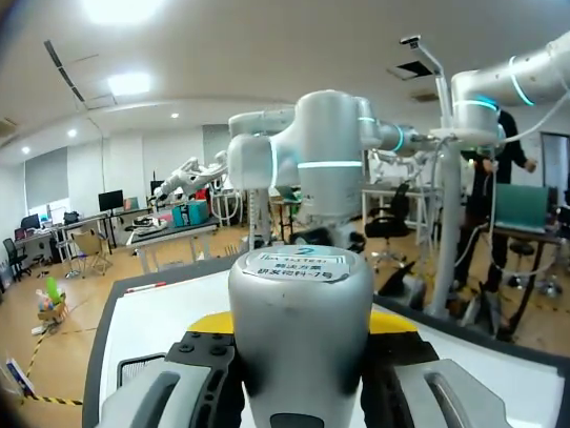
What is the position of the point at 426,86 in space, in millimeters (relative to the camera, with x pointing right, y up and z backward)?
(2457, 2319, -2904)

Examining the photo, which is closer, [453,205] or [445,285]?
[453,205]

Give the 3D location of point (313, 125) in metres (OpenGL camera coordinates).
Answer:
(0.039, 0.125, -0.295)

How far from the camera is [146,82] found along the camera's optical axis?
2.29 meters

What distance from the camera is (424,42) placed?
164.1cm

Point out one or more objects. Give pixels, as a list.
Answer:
- probe (302,334)

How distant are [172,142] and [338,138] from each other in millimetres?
5224

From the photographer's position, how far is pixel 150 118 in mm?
3563

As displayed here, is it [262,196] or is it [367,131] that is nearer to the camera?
[367,131]

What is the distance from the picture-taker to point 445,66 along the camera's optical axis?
203.6cm

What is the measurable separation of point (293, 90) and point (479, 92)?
3914mm

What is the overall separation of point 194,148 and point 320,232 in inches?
205.76

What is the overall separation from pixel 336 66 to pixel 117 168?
471.7cm

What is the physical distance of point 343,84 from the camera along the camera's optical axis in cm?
332.7

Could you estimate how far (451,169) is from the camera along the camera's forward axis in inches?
30.28

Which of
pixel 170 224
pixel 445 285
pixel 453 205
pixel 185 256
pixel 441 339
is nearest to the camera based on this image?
pixel 441 339

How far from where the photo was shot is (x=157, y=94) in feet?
9.26

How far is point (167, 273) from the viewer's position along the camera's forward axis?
2.269 ft
